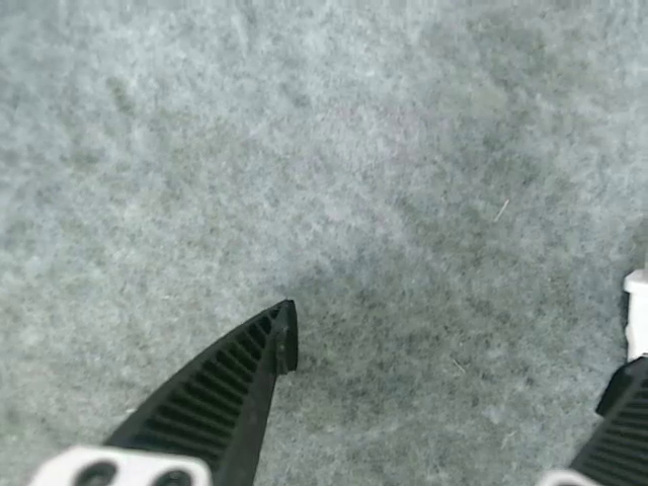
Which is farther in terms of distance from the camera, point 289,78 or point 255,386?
point 289,78

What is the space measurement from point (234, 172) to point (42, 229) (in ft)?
0.177

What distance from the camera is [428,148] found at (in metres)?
0.144

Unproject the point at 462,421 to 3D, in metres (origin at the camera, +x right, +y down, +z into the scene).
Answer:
(0.041, 0.057, 0.146)

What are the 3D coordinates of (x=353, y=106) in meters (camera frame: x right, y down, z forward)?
(0.006, -0.042, 0.140)

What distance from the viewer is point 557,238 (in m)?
0.152

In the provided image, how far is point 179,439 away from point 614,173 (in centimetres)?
15.4

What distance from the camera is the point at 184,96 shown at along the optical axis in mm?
132

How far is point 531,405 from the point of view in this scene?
0.493 ft

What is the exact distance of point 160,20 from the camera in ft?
0.429

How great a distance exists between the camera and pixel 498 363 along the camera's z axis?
0.148m

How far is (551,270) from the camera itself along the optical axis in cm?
15.2

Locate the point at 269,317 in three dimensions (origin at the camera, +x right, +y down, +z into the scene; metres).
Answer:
(-0.017, 0.019, 0.118)

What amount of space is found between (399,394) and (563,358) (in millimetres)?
57

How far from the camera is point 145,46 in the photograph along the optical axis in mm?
130

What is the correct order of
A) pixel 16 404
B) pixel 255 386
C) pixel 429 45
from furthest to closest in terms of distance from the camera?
pixel 429 45, pixel 16 404, pixel 255 386

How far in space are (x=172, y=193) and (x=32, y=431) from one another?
0.075 metres

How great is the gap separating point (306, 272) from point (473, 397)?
67 mm

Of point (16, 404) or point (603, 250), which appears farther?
point (603, 250)

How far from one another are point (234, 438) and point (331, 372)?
0.055 meters

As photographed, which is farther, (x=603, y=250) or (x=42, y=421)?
(x=603, y=250)

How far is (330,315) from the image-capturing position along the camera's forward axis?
0.456 ft

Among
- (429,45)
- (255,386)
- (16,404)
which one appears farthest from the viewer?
(429,45)
